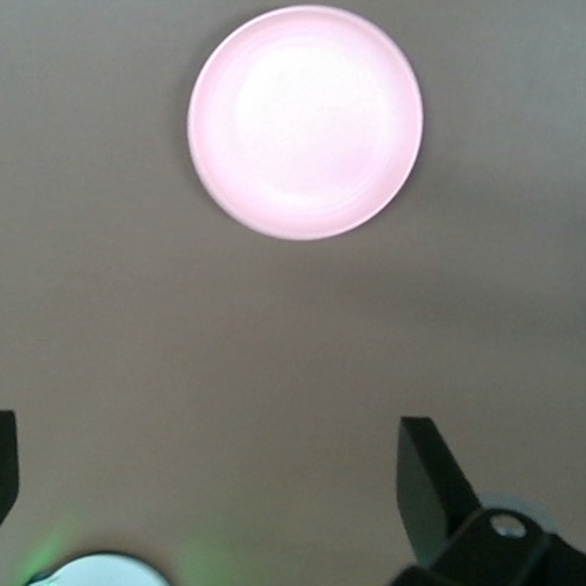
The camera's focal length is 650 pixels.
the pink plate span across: 20 cm
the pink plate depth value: 57 cm
